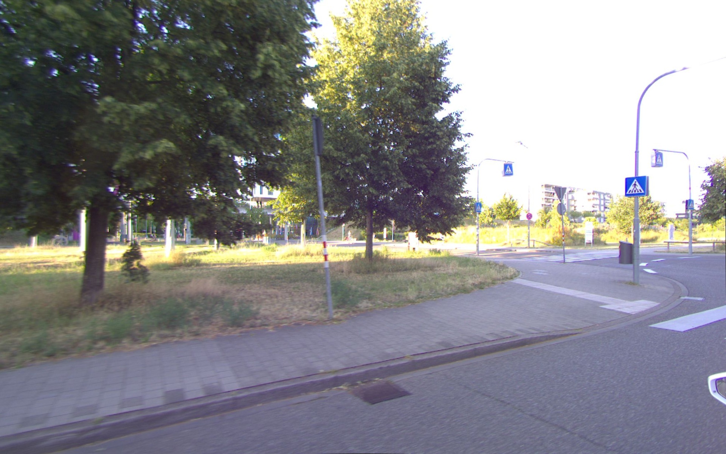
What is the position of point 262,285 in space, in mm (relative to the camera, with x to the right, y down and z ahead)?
(-2542, 1314, 9192)

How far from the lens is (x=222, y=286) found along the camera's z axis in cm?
885

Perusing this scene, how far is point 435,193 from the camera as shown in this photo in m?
13.5

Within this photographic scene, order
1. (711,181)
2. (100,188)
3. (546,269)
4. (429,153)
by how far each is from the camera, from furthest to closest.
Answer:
(711,181)
(546,269)
(429,153)
(100,188)

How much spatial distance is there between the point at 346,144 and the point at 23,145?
8257 millimetres

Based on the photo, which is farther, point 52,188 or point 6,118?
point 52,188

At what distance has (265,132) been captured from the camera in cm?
662

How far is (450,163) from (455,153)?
38cm

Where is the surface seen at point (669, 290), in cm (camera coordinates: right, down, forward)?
(830, 160, 1019)

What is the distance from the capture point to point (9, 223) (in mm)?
5730

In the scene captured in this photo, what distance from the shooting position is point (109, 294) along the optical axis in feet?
21.9

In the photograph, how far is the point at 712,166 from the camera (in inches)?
1055

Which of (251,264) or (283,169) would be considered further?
(251,264)

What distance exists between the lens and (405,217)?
14.1m

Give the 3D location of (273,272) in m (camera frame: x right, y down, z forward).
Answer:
(-2.97, 1.32, 12.04)

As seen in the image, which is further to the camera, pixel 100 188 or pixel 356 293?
pixel 356 293

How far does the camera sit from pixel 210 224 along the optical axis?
7.61m

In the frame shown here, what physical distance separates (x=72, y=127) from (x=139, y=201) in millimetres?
1497

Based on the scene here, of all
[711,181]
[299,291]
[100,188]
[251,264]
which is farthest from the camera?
[711,181]

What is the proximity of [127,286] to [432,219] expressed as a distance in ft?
33.2

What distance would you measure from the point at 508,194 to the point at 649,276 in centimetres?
2610

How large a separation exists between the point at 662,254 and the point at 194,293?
23890 mm

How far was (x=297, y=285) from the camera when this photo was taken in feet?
30.6
